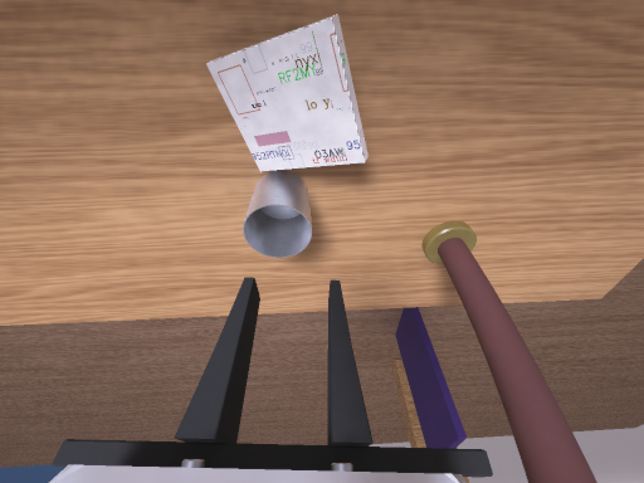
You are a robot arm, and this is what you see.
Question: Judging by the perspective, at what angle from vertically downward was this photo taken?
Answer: 41 deg

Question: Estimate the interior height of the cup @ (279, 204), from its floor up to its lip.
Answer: 85 mm

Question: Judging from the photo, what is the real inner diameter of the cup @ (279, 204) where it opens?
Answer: 85 mm

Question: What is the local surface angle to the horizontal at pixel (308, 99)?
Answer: 26 deg

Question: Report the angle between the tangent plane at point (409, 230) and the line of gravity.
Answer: 90 deg

